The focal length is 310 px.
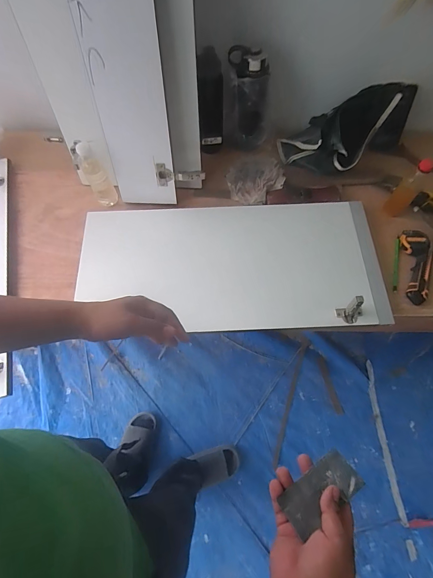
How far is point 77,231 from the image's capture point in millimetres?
827

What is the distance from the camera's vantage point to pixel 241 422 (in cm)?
120.3

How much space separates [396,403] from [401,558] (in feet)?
1.65

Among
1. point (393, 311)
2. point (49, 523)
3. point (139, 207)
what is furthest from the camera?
point (139, 207)

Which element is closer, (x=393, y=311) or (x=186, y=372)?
(x=393, y=311)

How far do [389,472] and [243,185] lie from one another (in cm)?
116.4

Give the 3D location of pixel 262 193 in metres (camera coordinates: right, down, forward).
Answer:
(0.126, -0.259, 0.834)

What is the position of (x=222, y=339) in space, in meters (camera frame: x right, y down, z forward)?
(0.025, 0.217, 1.312)

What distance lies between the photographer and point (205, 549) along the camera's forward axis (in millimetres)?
1064

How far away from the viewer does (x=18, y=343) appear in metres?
0.39

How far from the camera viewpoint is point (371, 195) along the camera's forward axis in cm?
84.7

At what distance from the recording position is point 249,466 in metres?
1.16

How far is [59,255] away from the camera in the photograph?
2.648ft

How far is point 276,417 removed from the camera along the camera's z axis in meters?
1.21

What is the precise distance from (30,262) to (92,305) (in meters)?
0.50

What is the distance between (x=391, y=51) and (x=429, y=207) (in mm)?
409

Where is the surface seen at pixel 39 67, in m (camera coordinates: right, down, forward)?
(-0.416, -0.522, 0.727)

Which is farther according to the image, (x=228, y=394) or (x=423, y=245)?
(x=228, y=394)

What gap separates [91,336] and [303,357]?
105.9 centimetres

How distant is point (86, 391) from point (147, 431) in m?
0.32

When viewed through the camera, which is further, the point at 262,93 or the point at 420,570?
the point at 420,570

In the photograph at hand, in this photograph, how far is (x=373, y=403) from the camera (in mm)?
1221

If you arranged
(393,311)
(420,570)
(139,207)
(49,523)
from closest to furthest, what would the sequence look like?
(49,523), (393,311), (139,207), (420,570)
